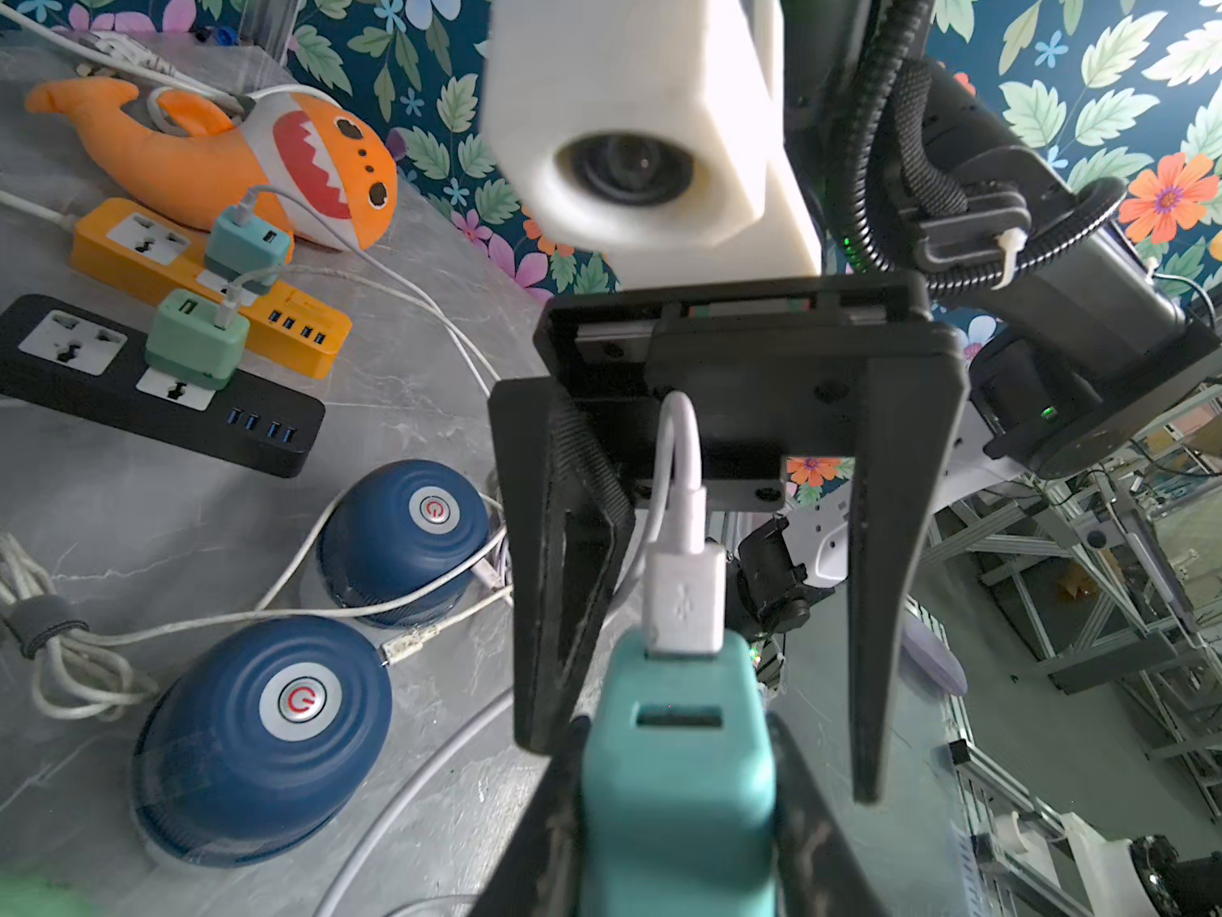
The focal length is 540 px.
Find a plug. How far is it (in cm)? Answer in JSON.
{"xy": [191, 347], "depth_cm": 33.0}
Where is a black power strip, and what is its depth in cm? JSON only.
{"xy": [61, 358], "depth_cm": 31.1}
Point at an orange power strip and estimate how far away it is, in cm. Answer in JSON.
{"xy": [132, 250], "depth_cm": 36.7}
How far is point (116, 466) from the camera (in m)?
0.32
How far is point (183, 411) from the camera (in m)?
0.34
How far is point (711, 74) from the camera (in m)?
0.06
